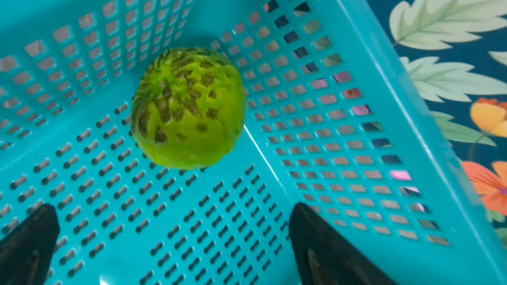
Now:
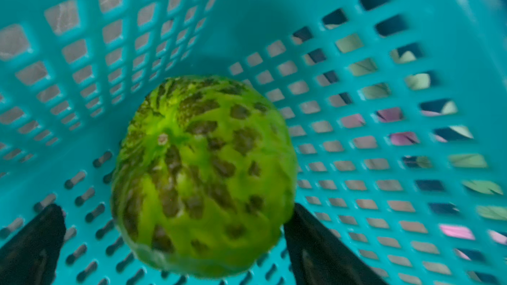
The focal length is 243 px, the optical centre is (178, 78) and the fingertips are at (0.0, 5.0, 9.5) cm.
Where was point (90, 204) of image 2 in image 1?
[114, 138]
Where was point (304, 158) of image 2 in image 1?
[265, 107]
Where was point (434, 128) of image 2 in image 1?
[332, 74]
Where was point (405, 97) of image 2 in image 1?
[315, 55]
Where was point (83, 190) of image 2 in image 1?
[108, 128]
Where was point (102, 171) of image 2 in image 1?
[121, 117]
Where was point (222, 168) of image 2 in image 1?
[194, 94]
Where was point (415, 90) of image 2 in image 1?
[320, 50]
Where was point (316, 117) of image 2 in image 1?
[269, 75]
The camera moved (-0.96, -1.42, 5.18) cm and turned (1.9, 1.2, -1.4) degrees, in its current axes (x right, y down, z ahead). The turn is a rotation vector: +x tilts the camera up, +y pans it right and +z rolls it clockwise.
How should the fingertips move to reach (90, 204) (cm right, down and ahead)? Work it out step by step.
Same point in image 1: (114, 138)
Lens distortion: small
Corrected for the turn = (114, 138) rotated by (-1.9, -1.2, 1.4) degrees = (106, 145)
Parallax in y = 145 - 204 = -59 px
Pixels from centre = 145 - 78 = 67 px
Depth = (focal length × move down - pixels from centre × move ahead) / parallax = (243 × (-1.42) - 67 × 5.18) / (-59) = (-345.06 - 347.06) / (-59) = -692.12 / (-59) = 11.7 cm
Right of the camera ≈ -4.2 cm
Down from the camera ≈ 5.7 cm
Offset = (right, down, depth) - fingertips = (-4.2, 5.7, 11.7) - (0.0, 5.0, 9.5) = (-4.2, 0.7, 2.2) cm
If I closed now, would that point be between the fingertips? no
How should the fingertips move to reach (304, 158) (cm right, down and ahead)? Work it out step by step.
Same point in image 1: (265, 107)
Lens distortion: small
Corrected for the turn = (265, 107) rotated by (-1.9, -1.2, 1.4) degrees = (259, 117)
Parallax in x = 259 - 304 = -45 px
Pixels from centre = 259 - 178 = 81 px
Depth = (focal length × move right - pixels from centre × move ahead) / parallax = (243 × (-0.96) - 81 × 5.18) / (-45) = (-233.28 - 419.58) / (-45) = -652.86 / (-45) = 14.5 cm
Right of the camera ≈ 7.5 cm
Down from the camera ≈ 4.5 cm
Offset = (right, down, depth) - fingertips = (7.5, 4.5, 14.5) - (0.0, 5.0, 9.5) = (7.5, -0.5, 5.0) cm
If I closed now, would that point be between the fingertips? no
